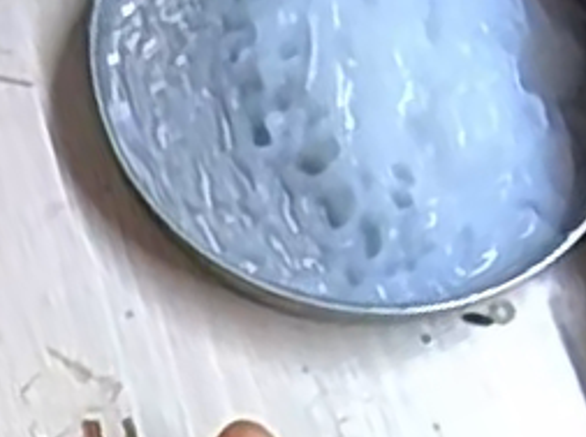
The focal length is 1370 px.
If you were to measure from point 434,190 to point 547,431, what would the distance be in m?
0.069

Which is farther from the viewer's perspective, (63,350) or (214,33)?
(214,33)

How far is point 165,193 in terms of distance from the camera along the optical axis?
1.205 ft

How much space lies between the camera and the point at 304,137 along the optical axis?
371 millimetres

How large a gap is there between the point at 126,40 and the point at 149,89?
0.017 metres

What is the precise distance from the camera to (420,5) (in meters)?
0.374

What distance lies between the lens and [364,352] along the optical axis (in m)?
0.358

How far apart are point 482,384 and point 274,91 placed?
0.097m

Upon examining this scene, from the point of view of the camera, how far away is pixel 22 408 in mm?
340

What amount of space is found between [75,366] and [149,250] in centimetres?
3.8

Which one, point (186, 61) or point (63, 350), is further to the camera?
point (186, 61)

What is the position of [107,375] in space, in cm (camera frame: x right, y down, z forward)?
(-4.7, 4.0, 34.7)

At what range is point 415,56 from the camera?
36.7cm

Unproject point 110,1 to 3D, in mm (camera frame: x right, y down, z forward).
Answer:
(-50, -60, 376)

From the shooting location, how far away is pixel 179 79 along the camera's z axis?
15.03 inches

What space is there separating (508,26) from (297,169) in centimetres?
7.0

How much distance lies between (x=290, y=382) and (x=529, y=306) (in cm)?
6.9

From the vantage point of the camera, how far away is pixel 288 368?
1.161ft

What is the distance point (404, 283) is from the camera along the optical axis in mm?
361

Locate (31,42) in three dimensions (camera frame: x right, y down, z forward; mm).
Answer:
(-73, -49, 381)
